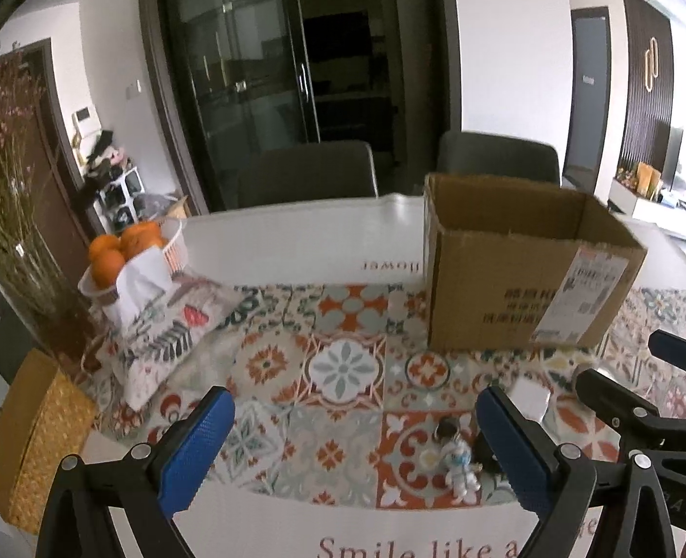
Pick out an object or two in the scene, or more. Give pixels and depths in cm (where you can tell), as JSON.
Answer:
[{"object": "tissue pack", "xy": [164, 325], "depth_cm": 32.9}, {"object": "charger", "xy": [529, 398], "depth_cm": 22.5}, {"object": "woven yellow box", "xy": [33, 441]}]

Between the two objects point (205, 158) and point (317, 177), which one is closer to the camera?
point (317, 177)

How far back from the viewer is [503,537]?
151 mm

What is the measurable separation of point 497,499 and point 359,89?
3.026 metres

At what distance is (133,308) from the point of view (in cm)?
31.2

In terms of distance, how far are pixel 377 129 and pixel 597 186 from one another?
2272 mm

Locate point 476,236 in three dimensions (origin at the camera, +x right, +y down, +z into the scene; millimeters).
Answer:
(103, -35, 216)

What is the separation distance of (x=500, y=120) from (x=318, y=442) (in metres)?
1.490

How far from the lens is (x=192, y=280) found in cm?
38.9

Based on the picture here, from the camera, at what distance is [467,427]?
0.243 metres

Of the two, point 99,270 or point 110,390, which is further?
point 99,270

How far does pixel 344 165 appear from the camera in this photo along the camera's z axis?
678mm

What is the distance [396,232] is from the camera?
0.528 m

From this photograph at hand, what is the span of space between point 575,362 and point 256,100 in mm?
1680

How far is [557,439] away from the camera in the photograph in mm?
207

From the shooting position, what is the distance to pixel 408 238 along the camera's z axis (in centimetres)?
50.7

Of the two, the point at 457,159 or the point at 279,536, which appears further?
the point at 457,159

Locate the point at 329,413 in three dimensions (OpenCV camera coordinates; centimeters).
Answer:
(-1.5, 13.4, 27.8)
